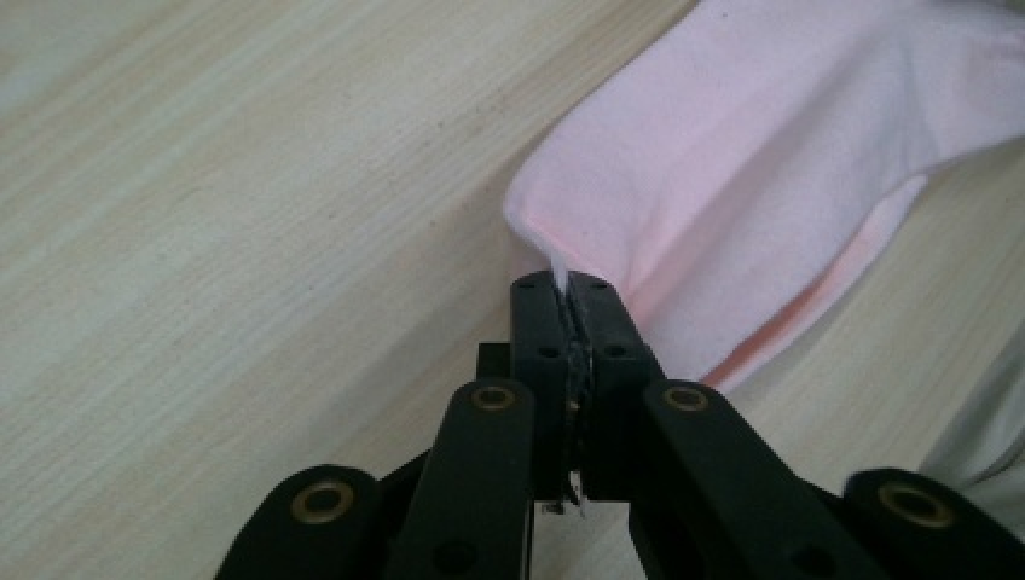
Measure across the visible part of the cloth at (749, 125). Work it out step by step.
Physical size ≈ 8.4 cm
Endpoints: (667, 34), (872, 260)
Size in the image = √((872 - 667)² + (260 - 34)²) = 305 px
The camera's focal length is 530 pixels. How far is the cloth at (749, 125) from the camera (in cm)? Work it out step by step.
Distance = focal length × physical size / size in the image = 530 × 8.4 / 305 = 14.6 cm
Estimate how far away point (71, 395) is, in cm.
11.8
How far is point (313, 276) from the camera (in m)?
0.130
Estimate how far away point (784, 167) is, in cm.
13.8
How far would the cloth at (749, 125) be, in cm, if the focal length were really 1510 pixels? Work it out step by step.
Distance = focal length × physical size / size in the image = 1510 × 8.4 / 305 = 41.6 cm
